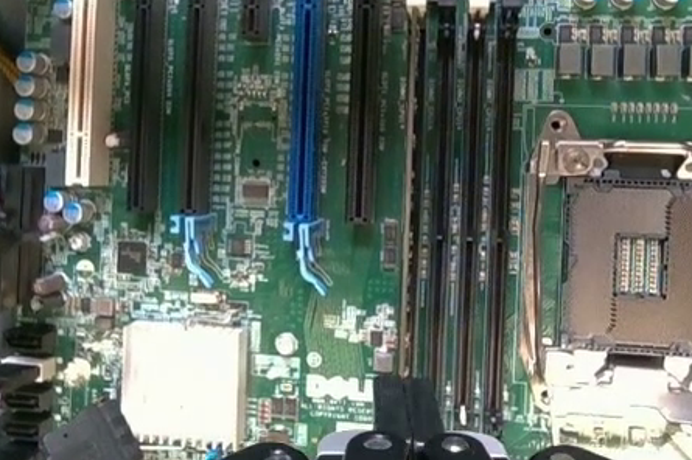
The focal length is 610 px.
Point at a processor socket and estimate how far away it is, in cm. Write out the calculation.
Location: (643, 258)
Edges: (638, 405), (645, 142)
Span in the image = √((645 − 638)² + (405 − 142)²) = 263 px
Actual span ≈ 8.7 cm
Depth = focal length × actual span ÷ span in the image = 610 × 8.7 ÷ 263 = 20.2 cm
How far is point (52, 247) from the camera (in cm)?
23.6
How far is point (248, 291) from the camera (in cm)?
22.7
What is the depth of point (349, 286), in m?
0.222
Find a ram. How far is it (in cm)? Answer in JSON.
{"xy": [414, 188], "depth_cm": 21.6}
